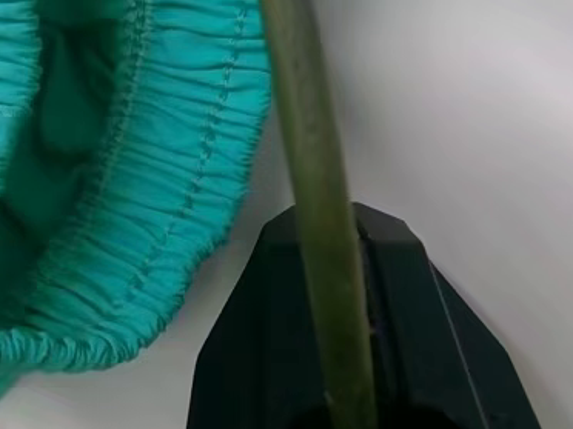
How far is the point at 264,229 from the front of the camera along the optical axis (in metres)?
0.08

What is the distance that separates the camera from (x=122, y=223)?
86 millimetres

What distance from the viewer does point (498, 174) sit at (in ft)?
0.30

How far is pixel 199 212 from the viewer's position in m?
0.09

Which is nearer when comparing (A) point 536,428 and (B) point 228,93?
(A) point 536,428

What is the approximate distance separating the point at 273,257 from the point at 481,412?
0.03 metres

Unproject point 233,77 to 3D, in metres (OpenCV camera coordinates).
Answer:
(-0.008, -0.020, 0.086)

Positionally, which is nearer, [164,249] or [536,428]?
[536,428]

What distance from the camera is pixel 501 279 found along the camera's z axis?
9.3 cm

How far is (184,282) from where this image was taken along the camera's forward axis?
86 mm

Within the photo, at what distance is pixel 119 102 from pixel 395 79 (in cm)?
4.3

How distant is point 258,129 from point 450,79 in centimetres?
3.1

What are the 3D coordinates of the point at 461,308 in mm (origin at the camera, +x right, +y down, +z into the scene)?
(19, 10, 69)

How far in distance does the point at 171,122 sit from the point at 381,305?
4.0 cm

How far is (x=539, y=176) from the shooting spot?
9.1cm

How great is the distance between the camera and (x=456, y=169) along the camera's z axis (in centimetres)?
9.5

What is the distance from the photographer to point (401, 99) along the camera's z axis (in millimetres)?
96

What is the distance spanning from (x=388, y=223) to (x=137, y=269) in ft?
0.12

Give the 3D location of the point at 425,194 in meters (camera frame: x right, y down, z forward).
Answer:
(0.022, -0.003, 0.097)
